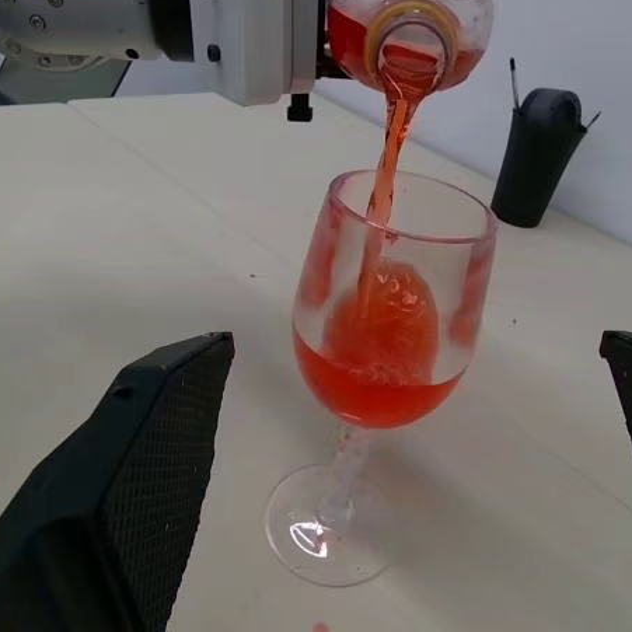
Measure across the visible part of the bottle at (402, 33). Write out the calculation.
Physical size ≈ 5.6 cm
Edge pixels: (330, 33), (489, 33)
Size in the image = 489 - 330 = 159 px
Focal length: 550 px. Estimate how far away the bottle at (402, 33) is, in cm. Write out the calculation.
Depth = focal length × physical size / size in the image = 550 × 5.6 / 159 = 19.4 cm
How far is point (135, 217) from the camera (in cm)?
48.0
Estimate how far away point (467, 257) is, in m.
0.173
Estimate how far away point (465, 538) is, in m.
0.284
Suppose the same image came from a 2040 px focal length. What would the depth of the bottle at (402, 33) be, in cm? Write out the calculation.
Depth = focal length × physical size / size in the image = 2040 × 5.6 / 159 = 71.8 cm
